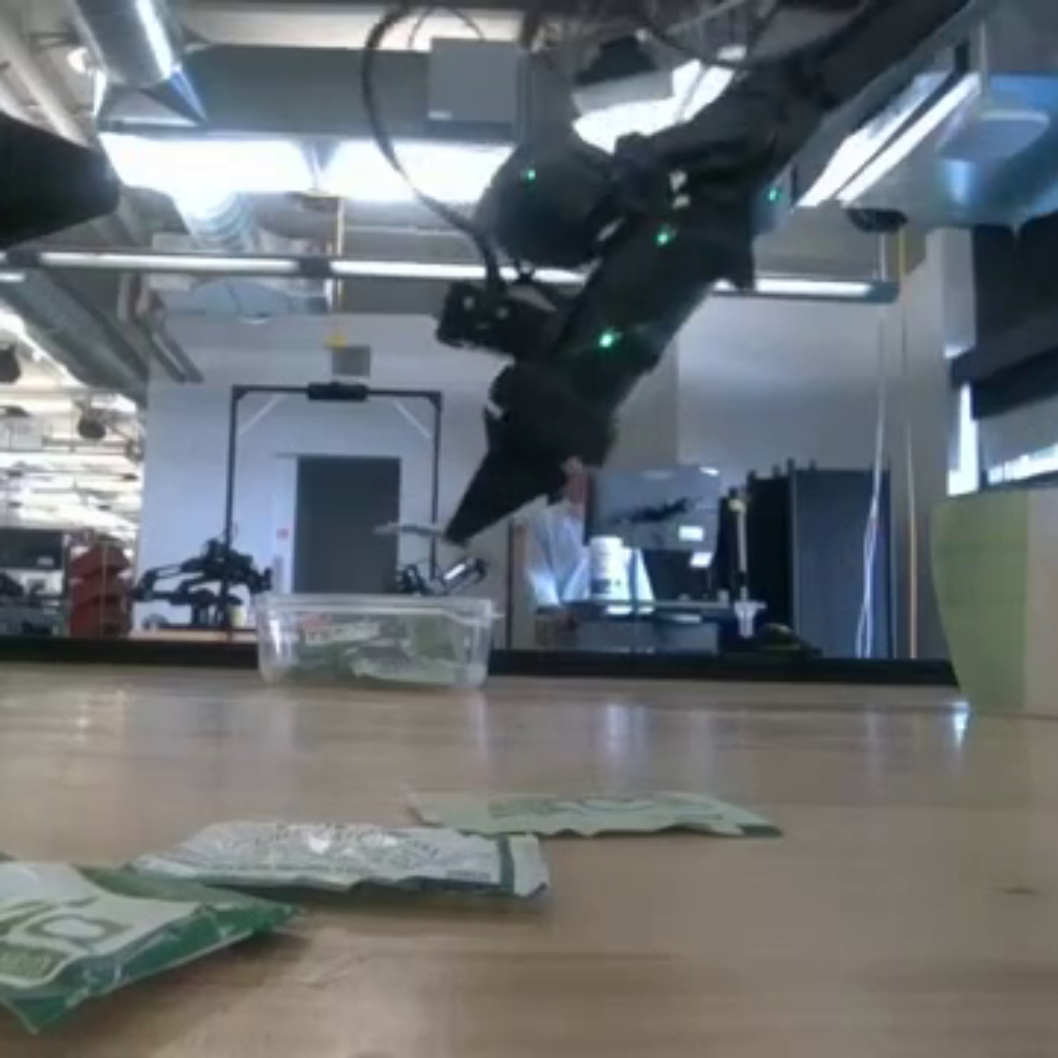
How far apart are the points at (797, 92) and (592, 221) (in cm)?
11.5
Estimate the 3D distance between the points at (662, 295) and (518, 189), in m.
0.102
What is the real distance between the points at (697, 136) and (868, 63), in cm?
8.9
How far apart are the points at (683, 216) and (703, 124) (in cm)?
4.4
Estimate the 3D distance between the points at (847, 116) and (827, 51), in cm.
3.3
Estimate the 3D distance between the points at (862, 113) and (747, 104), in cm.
7.0
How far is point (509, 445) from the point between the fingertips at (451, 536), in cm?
6.3
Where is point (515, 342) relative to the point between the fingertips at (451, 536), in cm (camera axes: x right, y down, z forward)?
3.3, -10.2, -3.9
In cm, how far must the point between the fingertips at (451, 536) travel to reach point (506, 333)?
11.7
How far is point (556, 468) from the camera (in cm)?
50.0
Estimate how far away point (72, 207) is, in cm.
36.6
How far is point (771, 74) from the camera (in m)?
0.476
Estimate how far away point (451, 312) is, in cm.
50.7
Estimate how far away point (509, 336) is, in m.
0.504
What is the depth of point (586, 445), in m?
0.441
